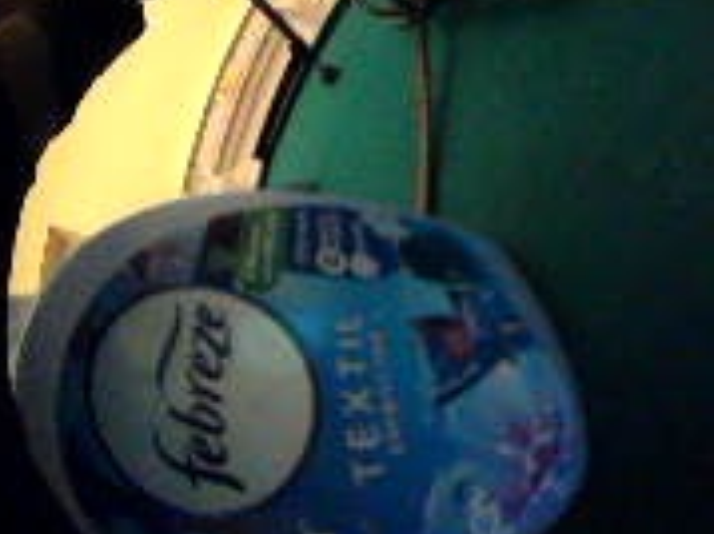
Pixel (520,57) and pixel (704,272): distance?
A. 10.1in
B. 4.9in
B
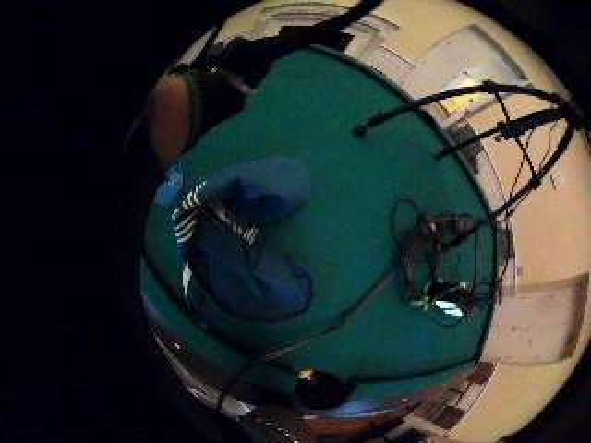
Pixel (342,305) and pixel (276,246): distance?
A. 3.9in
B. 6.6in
B
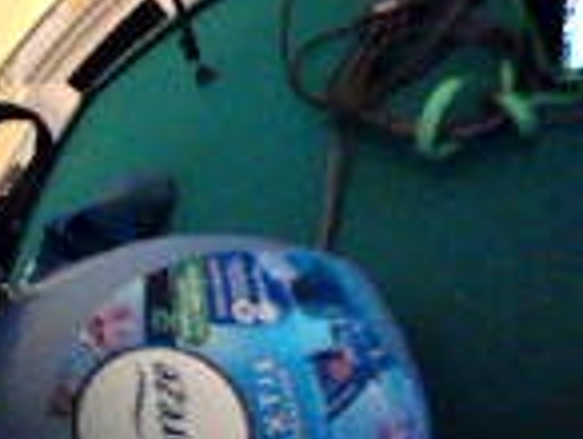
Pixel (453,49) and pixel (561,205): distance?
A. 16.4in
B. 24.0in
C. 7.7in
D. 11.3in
C
